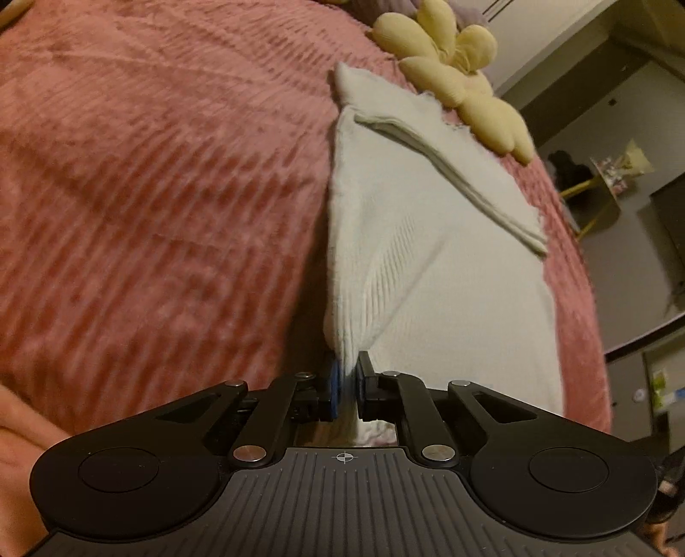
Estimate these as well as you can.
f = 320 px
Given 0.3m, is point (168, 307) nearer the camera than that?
Yes
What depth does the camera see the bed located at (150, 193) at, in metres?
0.183m
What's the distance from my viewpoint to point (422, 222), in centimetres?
30.4cm
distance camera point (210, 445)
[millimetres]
65mm
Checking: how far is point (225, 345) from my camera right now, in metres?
0.174m
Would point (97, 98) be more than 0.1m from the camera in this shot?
Yes
